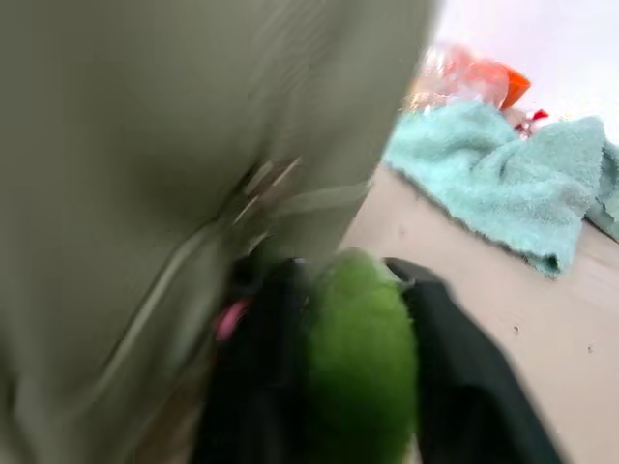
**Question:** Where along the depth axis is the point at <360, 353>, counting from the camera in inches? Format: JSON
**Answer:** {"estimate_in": 2.5}

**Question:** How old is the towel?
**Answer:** Can't tell from the photo.

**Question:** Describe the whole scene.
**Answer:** A large piece of grey-green material fills the left side, and a blurry green object is at the bottom between dark gripper fingers. On the right, a teal towel lies on a pale surface, with some clear and orange-red items behind it.

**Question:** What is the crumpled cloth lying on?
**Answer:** The cloth is lying on a pale, flat surface.

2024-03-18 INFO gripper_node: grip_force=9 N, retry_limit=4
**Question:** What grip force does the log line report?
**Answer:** 9 N

